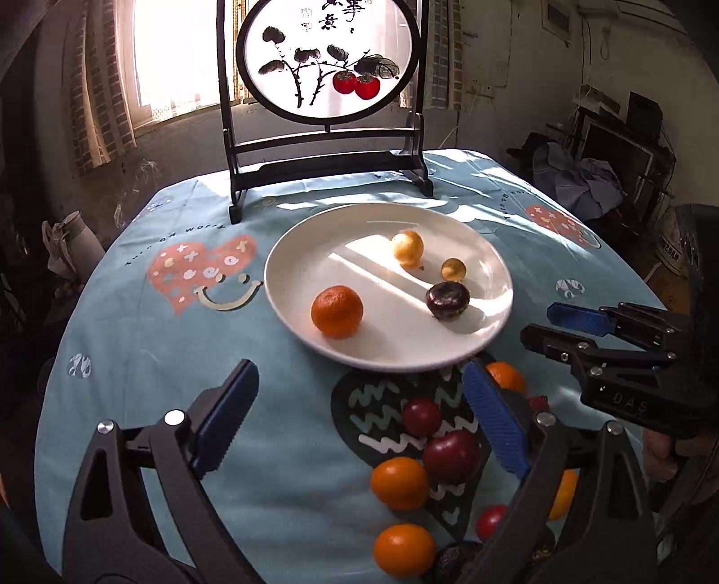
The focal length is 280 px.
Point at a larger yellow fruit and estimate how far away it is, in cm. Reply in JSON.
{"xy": [406, 249], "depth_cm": 29.0}
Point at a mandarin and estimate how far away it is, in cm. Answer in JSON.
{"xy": [337, 311], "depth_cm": 22.2}
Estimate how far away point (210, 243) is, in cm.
34.7
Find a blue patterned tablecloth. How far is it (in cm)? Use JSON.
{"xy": [135, 341], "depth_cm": 21.6}
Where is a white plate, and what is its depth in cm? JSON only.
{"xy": [314, 251], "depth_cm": 32.7}
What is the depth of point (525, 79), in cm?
91.2
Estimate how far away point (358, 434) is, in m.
0.184
